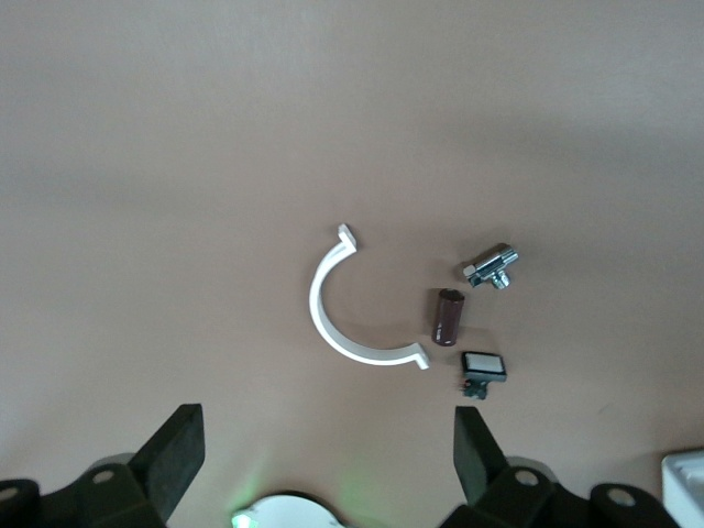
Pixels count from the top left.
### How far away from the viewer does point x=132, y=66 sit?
Its depth is about 42.1 centimeters.

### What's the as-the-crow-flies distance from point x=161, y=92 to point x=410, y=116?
Best guess: 25.4 centimeters.

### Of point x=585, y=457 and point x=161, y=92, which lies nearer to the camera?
That would be point x=161, y=92.

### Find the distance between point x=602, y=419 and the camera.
I'd estimate 55.6 centimeters.

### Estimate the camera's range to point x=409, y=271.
48.9 centimeters.

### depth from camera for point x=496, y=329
Somewhere near 51.2 centimeters.

